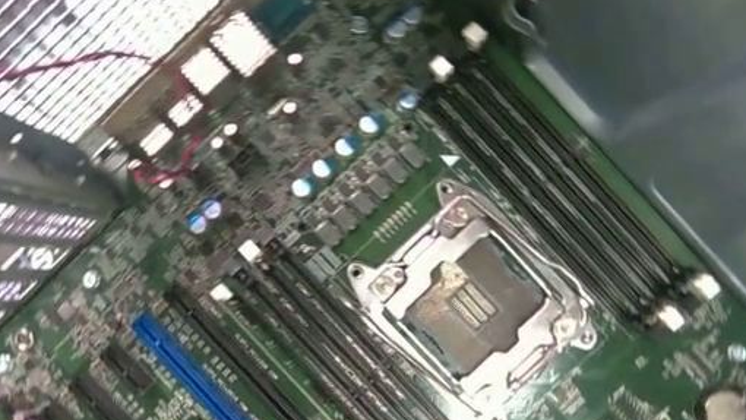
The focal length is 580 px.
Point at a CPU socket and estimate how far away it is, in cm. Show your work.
Location: (479, 309)
Edge pixels: (411, 238), (540, 367)
Span in the image = √((540 − 411)² + (367 − 238)²) = 182 px
Actual span ≈ 8.3 cm
Depth = focal length × actual span ÷ span in the image = 580 × 8.3 ÷ 182 = 26.5 cm
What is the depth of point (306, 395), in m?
0.269
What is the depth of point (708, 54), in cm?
17.2
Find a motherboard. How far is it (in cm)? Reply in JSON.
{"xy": [391, 253], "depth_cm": 26.6}
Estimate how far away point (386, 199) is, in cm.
26.5
